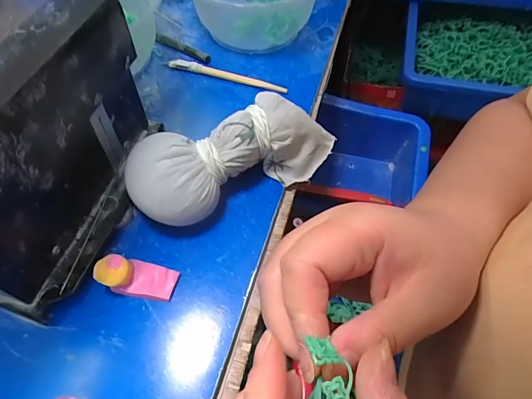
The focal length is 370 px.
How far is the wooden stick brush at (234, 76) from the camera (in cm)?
32.6
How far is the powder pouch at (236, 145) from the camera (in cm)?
25.3
